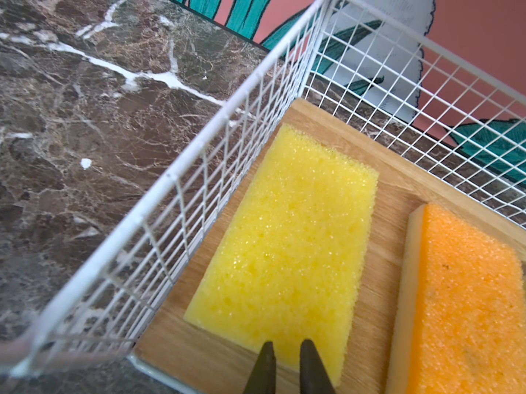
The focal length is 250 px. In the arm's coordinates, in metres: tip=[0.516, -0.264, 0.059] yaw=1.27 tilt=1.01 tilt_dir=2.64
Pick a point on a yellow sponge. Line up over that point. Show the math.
Yellow sponge: pixel (278, 286)
Going straight down, the gripper lands at: (259, 357)
Error right in the image ≈ 0.002 m
Error up in the image ≈ 0.028 m
Image right, in the arm's axes = (cos(yaw), sin(yaw)) = (cos(1.27), sin(1.27)) = (0.296, 0.955)
Image up, in the arm's axes = (-sin(yaw), cos(yaw)) = (-0.955, 0.296)
Move = error right · image right + error up · image up = 0.002 · (0.296, 0.955) + 0.028 · (-0.955, 0.296) = (-0.026, 0.010) m
New position = tip + move = (0.516, -0.264) + (-0.026, 0.010) = (0.490, -0.254) m
Distance to move = √((-0.026)² + 0.010²) = 0.028 m
Lined up to begin with (within 0.02 m)? 0.028 ≥ 0.02, so no
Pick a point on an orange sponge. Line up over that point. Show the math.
Orange sponge: pixel (462, 390)
Going straight down, the gripper lands at: (259, 357)
Error right in the image ≈ 0.090 m
Error up in the image ≈ -0.014 m
Image right, in the arm's axes = (cos(yaw), sin(yaw)) = (cos(1.27), sin(1.27)) = (0.296, 0.955)
Image up, in the arm's axes = (-sin(yaw), cos(yaw)) = (-0.955, 0.296)
Move = error right · image right + error up · image up = 0.090 · (0.296, 0.955) + (-0.014) · (-0.955, 0.296) = (0.040, 0.082) m
New position = tip + move = (0.516, -0.264) + (0.040, 0.082) = (0.556, -0.182) m
Distance to move = √(0.040² + 0.082²) = 0.091 m
Lined up to begin with (within 0.02 m)? 0.091 ≥ 0.02, so no
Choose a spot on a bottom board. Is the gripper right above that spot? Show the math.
Bottom board: pixel (193, 355)
Going straight down, the gripper lands at: (259, 357)
Error right in the image ≈ -0.033 m
Error up in the image ≈ 0.000 m
Image right, in the arm's axes = (cos(yaw), sin(yaw)) = (cos(1.27), sin(1.27)) = (0.296, 0.955)
Image up, in the arm's axes = (-sin(yaw), cos(yaw)) = (-0.955, 0.296)
Move = error right · image right + error up · image up = -0.033 · (0.296, 0.955) + 0.000 · (-0.955, 0.296) = (-0.010, -0.032) m
New position = tip + move = (0.516, -0.264) + (-0.010, -0.032) = (0.506, -0.296) m
Distance to move = √((-0.010)² + (-0.032)²) = 0.034 m
Lined up (within 0.02 m)? 0.034 ≥ 0.02, so no
